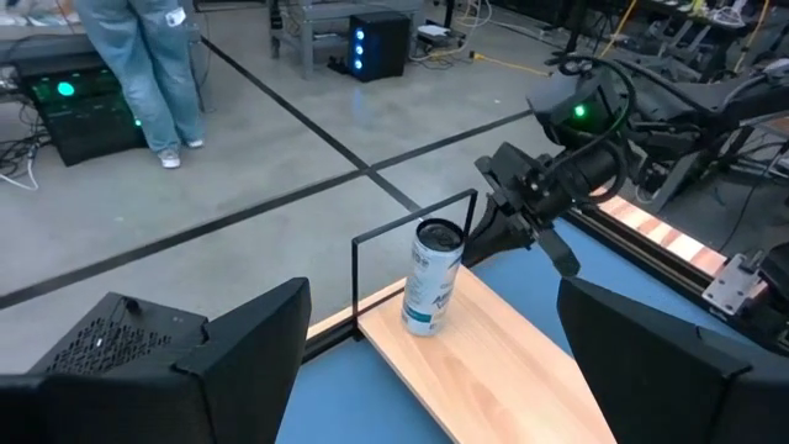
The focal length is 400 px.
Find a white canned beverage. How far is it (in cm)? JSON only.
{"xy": [437, 252], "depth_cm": 43.7}
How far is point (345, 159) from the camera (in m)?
2.335
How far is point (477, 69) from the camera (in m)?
3.821
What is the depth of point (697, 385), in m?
0.063
